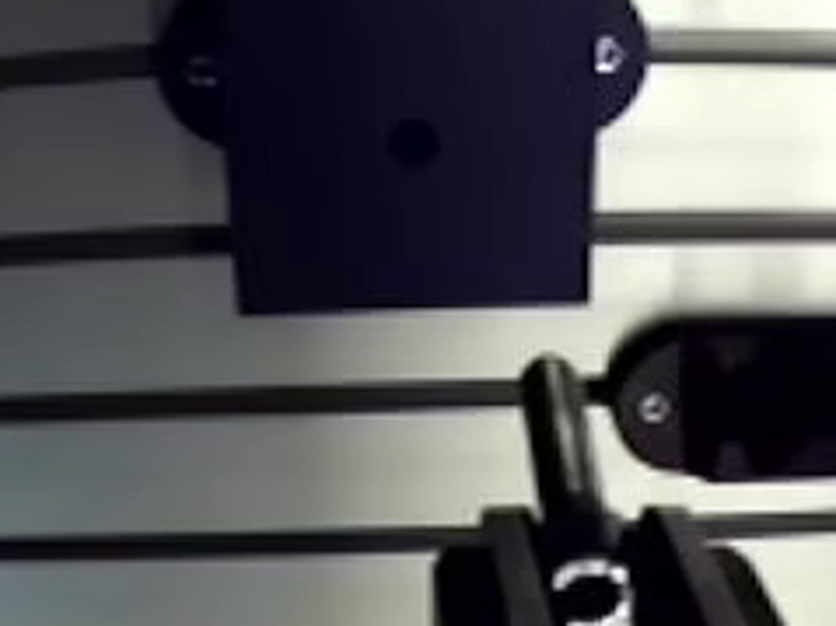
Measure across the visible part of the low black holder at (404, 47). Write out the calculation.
Actual size: about 11.1 cm
Opposite edges: (178, 114), (632, 97)
Size in pixels = sqrt((632 - 178)^2 + (114 - 97)^2) = 454 px
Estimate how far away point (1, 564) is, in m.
0.409
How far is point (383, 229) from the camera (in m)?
0.271
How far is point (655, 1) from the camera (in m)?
0.312
